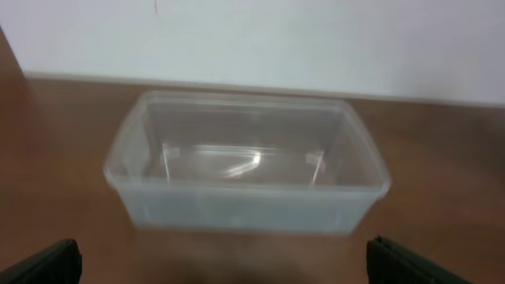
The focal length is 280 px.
fingertip approach offset of the container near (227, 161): 33.7 cm.
the container left or right of hand: Left.
